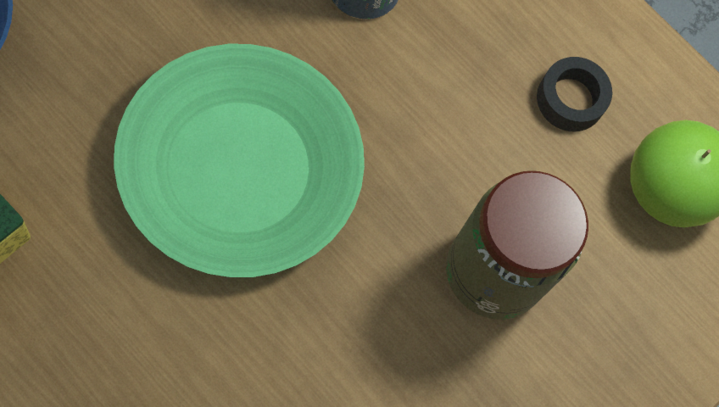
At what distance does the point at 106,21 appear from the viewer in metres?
0.873

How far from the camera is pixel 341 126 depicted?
84.8 cm

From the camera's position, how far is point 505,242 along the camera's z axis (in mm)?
733

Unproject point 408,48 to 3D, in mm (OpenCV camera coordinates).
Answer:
(35, -111, 893)

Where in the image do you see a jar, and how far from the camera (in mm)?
[517, 244], 733 mm

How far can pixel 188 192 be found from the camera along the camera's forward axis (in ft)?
2.742

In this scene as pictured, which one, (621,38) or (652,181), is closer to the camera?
(652,181)

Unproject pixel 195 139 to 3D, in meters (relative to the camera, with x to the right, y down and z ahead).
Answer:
(-0.112, -0.044, 0.848)

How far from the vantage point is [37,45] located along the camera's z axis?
2.826 feet

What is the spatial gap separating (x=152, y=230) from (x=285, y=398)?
13.9cm

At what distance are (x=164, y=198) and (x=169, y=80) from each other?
0.081 meters

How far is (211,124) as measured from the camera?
85.3 cm

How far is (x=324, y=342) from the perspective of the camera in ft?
2.685

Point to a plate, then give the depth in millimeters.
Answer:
(239, 160), 847 millimeters

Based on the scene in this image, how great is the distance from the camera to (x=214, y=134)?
85.1cm

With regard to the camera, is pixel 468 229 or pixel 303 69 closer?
pixel 468 229

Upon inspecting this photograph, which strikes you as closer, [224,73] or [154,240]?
[154,240]

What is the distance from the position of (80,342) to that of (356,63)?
0.893 ft

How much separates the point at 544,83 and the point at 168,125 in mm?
263
